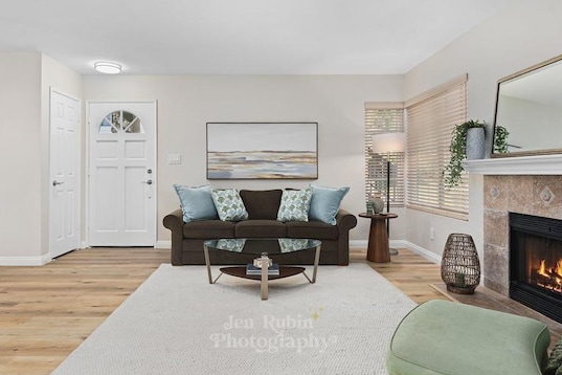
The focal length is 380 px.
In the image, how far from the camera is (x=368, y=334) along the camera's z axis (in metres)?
2.43

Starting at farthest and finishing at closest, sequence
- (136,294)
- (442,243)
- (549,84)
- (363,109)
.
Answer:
(363,109) > (442,243) > (136,294) > (549,84)

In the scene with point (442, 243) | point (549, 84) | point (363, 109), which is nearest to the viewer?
point (549, 84)

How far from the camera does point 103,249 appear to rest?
505cm

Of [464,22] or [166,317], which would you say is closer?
[166,317]

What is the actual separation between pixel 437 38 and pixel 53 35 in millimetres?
3855

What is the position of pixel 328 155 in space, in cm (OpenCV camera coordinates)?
(65, -44, 522)

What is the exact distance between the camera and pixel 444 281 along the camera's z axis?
3.19 m

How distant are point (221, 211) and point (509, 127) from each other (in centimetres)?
300

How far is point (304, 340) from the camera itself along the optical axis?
91.1 inches

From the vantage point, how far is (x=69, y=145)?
15.8 ft

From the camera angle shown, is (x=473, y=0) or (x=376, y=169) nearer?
(x=473, y=0)

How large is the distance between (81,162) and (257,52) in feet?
9.48

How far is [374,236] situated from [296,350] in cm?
252

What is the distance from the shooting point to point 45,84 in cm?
423

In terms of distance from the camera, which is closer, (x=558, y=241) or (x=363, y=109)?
(x=558, y=241)

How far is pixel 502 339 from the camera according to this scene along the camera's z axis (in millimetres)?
1358

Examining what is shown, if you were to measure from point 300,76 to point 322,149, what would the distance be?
1.05 metres

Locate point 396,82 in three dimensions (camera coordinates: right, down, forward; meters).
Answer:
(1.60, -1.47, 5.26)

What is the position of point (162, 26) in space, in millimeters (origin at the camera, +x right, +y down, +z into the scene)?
(-1113, -1510, 3469)

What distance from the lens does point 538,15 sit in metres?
2.75

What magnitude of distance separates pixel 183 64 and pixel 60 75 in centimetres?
152

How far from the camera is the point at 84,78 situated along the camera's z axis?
201 inches
